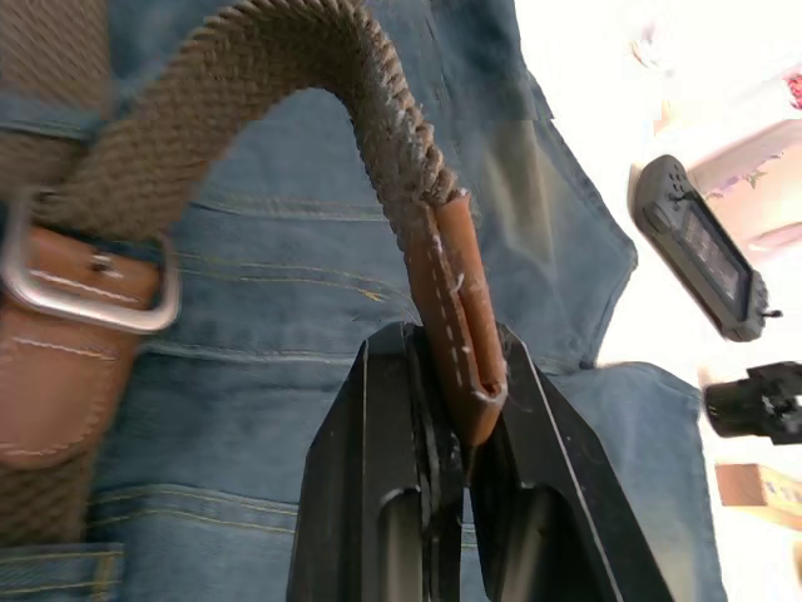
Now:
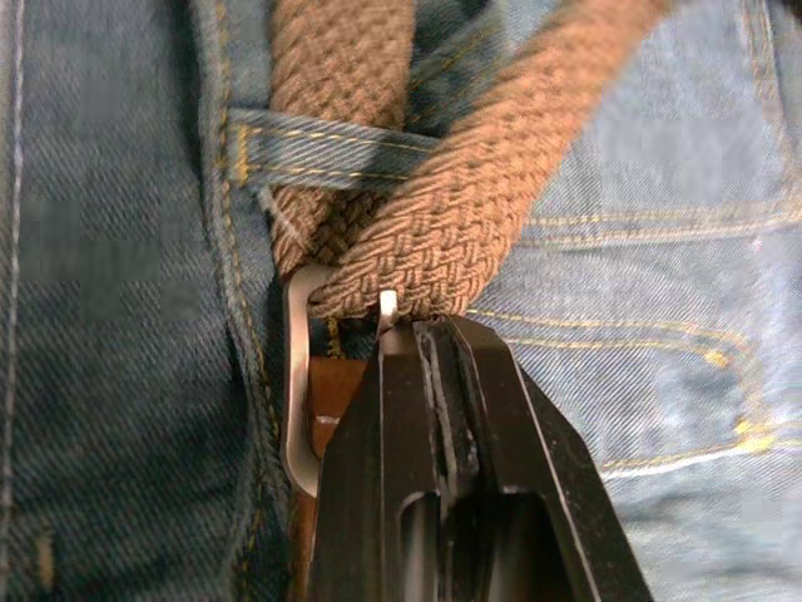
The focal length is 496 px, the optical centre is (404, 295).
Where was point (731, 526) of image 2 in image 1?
hidden
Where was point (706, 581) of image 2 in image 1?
hidden
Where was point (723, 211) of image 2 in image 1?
hidden
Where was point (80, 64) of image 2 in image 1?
out of view
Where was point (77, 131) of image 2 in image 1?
out of view
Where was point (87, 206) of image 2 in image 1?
out of view
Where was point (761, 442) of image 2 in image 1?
hidden
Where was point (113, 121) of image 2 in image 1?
out of view
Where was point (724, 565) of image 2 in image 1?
hidden
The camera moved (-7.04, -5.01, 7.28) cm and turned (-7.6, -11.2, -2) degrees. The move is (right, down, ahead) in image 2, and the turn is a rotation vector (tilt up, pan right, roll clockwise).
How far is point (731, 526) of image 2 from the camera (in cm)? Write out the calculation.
Match in image 1: hidden, so can't triangulate
Estimated depth ≈ 14.9 cm
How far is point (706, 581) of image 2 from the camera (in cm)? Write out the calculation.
Match in image 1: hidden, so can't triangulate
Estimated depth ≈ 13.9 cm
